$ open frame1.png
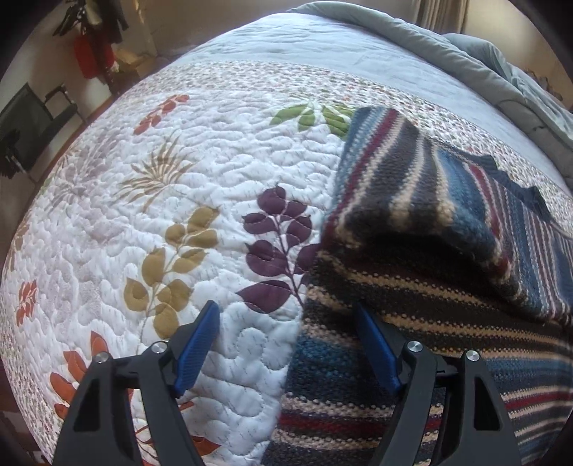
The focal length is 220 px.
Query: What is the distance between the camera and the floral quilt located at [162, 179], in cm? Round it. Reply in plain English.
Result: The distance from the camera to the floral quilt located at [162, 179] is 17 centimeters.
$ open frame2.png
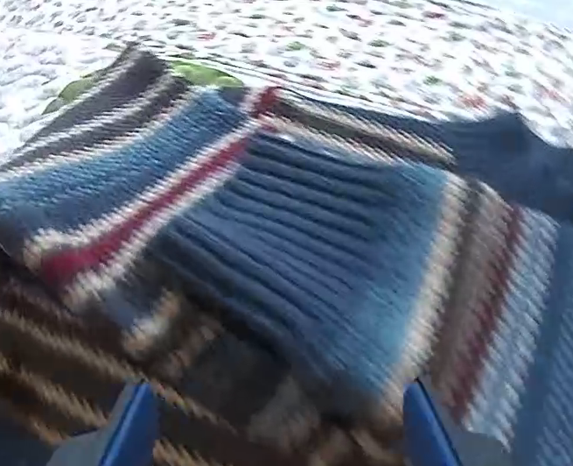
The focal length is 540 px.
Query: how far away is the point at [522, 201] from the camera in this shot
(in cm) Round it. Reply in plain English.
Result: The camera is separated from the point at [522, 201] by 26 centimeters.
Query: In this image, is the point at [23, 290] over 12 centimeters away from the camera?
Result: yes
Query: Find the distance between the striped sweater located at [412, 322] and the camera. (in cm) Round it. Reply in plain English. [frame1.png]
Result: The striped sweater located at [412, 322] is at a depth of 11 centimeters.
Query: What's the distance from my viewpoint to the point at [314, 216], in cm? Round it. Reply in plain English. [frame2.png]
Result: The picture puts the point at [314, 216] at a depth of 22 centimeters.
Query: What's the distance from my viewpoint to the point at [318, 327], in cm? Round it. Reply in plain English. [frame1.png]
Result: From where the picture was taken, the point at [318, 327] is about 11 centimeters away.
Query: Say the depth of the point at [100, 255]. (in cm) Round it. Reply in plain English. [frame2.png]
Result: Seen from the camera, the point at [100, 255] lies at a depth of 22 centimeters.
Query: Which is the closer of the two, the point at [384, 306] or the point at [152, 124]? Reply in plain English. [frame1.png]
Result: Between the point at [384, 306] and the point at [152, 124], the one that comes first in depth is the point at [384, 306].
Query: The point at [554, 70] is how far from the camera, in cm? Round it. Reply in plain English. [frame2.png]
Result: The picture puts the point at [554, 70] at a depth of 34 centimeters.
